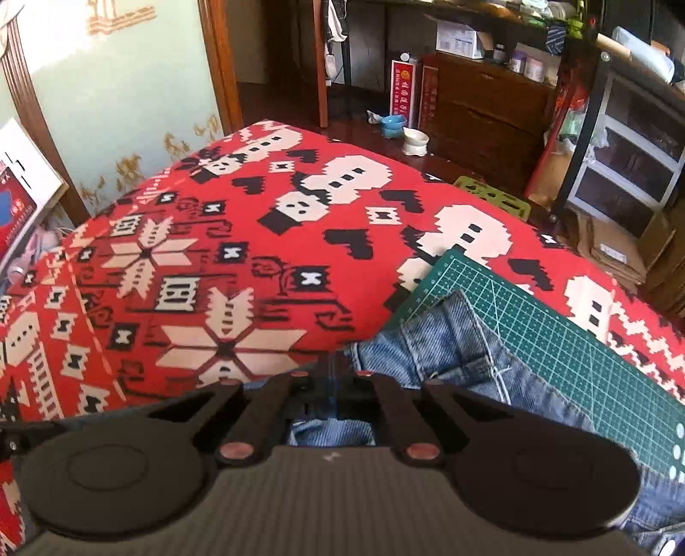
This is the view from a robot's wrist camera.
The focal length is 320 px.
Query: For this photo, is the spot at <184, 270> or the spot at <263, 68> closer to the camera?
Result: the spot at <184, 270>
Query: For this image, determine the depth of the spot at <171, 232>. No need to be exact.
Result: 256 millimeters
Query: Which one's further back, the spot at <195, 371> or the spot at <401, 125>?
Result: the spot at <401, 125>
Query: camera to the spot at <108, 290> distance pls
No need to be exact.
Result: 216 millimeters
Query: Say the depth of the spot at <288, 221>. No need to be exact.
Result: 258 millimeters
